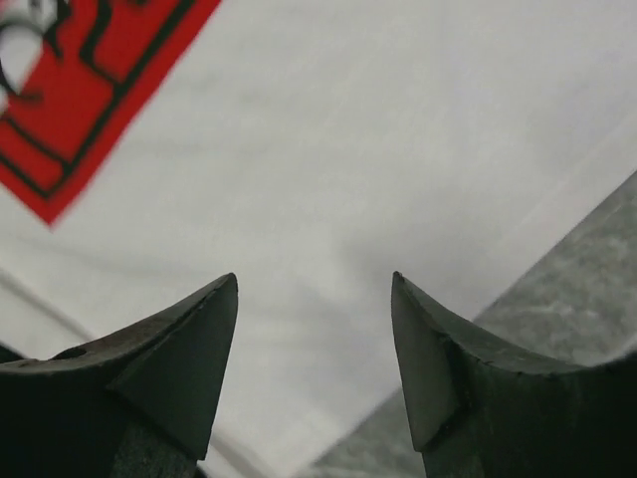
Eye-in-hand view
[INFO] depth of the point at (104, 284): 9.4 inches
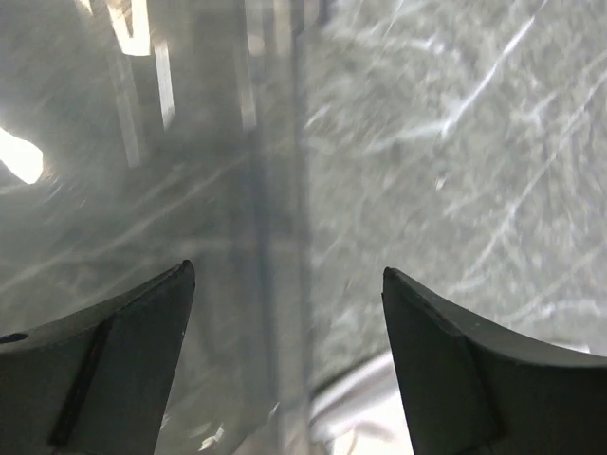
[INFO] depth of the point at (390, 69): 9.1 inches
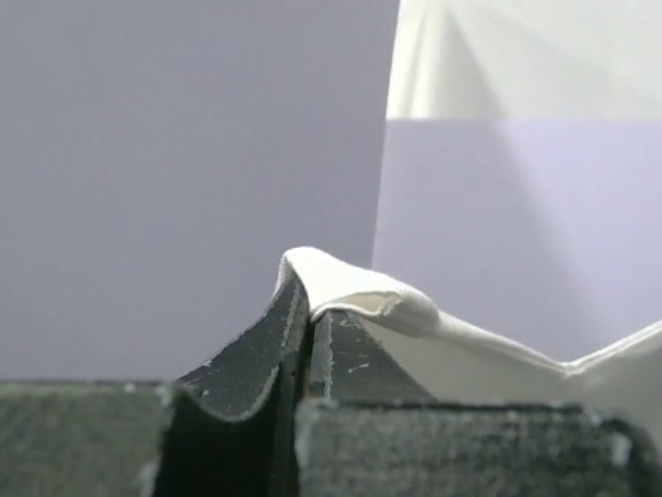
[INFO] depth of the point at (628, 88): 34.7 inches
